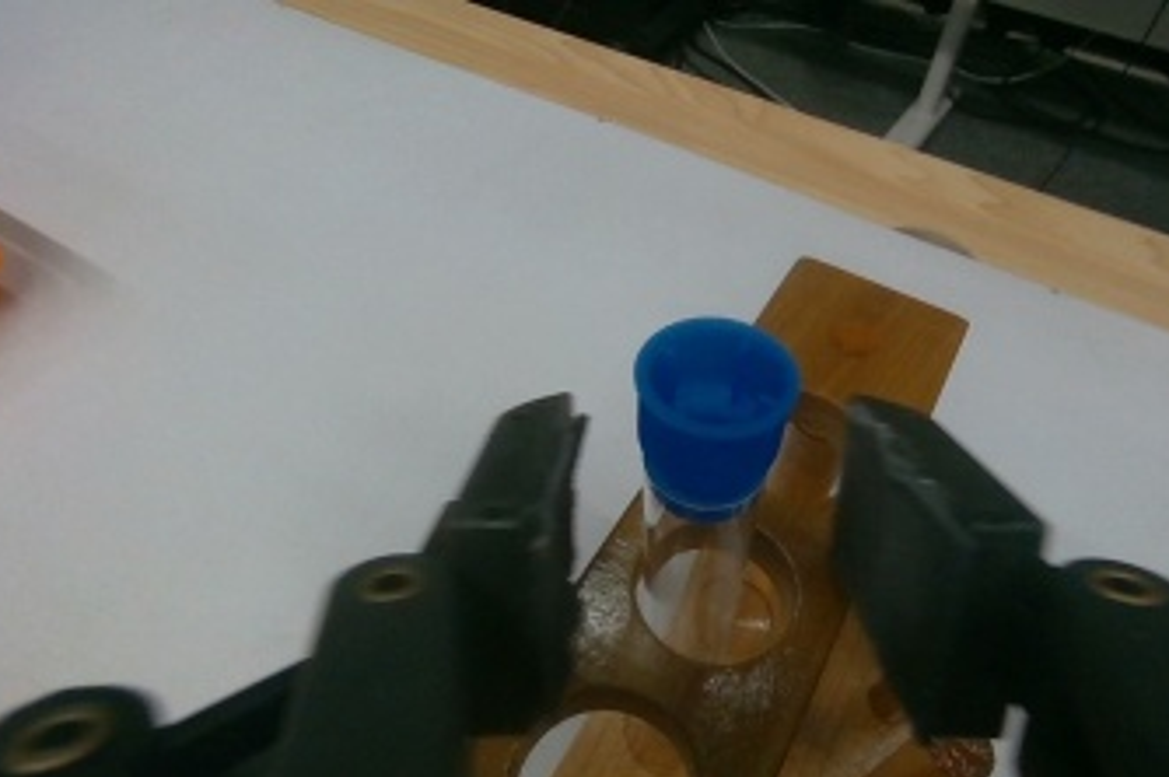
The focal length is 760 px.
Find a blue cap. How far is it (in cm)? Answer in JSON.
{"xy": [712, 369], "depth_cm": 6.6}
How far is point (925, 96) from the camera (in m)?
1.488
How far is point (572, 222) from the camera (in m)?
0.291
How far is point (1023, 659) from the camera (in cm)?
7.0
